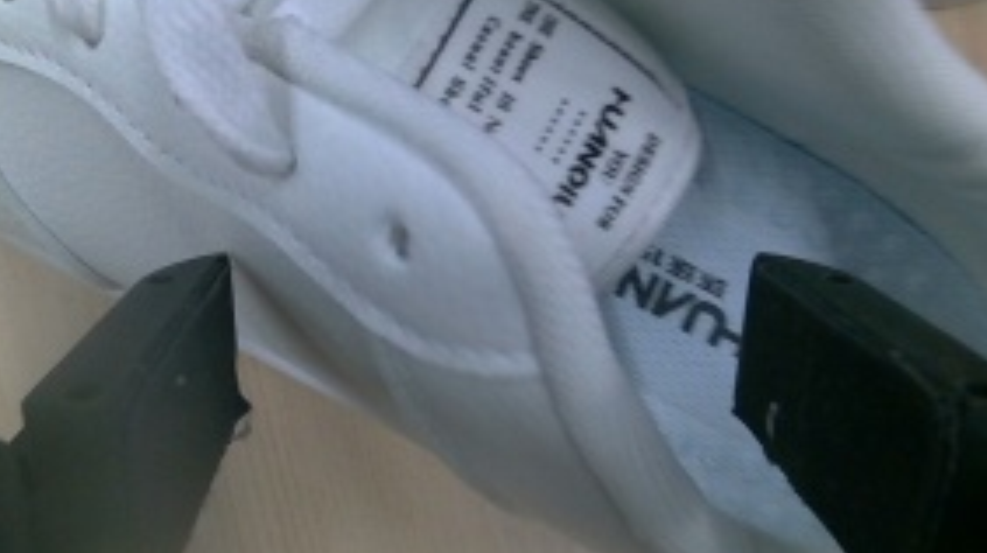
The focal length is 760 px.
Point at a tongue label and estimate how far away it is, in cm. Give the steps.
Pixel: (530, 71)
Endpoints: (461, 4), (666, 210)
Span in the image = sqrt((666 - 461)^2 + (210 - 4)^2) = 291 px
Physical span ≈ 4.6 cm
Distance from the camera = focal length * physical span / span in the image = 760 * 4.6 / 291 = 12.0 cm
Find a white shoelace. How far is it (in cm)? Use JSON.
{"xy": [204, 36], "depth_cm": 10.2}
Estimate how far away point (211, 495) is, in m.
0.16
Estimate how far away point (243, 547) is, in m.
0.16
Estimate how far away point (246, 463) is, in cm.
16.4
